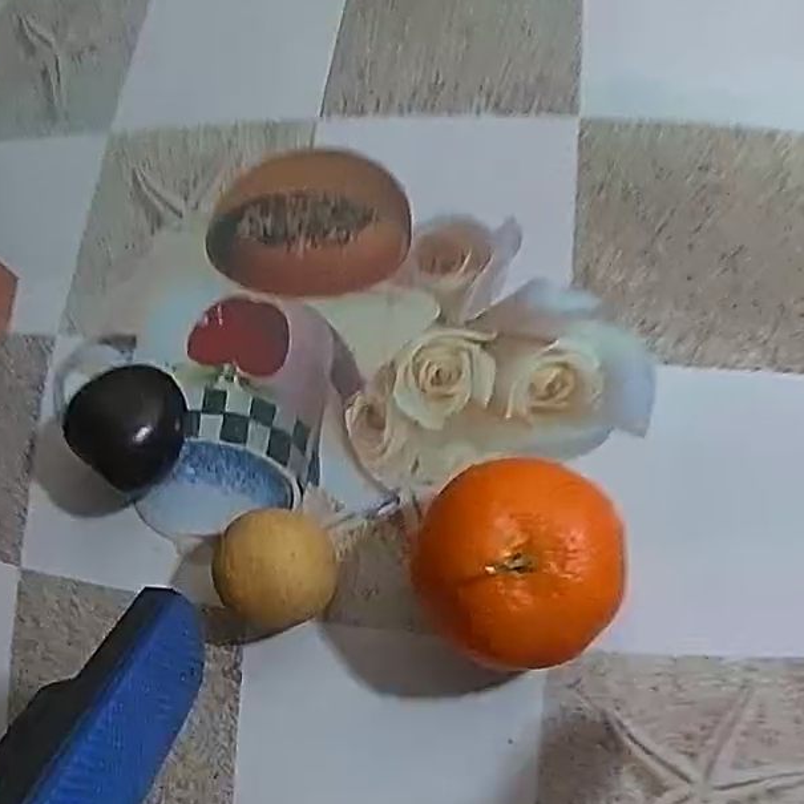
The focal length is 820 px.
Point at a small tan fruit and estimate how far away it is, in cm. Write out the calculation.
Location: (277, 570)
Endpoints: (255, 510), (293, 625)
Apparent size = √((293 - 255)² + (625 - 510)²) = 121 px
True size ≈ 2.4 cm
Depth = focal length · true size / apparent size = 820 · 2.4 / 121 = 16.3 cm
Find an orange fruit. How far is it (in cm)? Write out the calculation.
Location: (520, 552)
Endpoints: (435, 500), (607, 623)
Apparent size = √((607 - 435)² + (623 - 500)²) = 211 px
True size ≈ 3.8 cm
Depth = focal length · true size / apparent size = 820 · 3.8 / 211 = 14.8 cm
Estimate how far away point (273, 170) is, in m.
0.198
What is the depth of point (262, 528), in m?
0.154
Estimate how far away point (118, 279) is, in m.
0.195
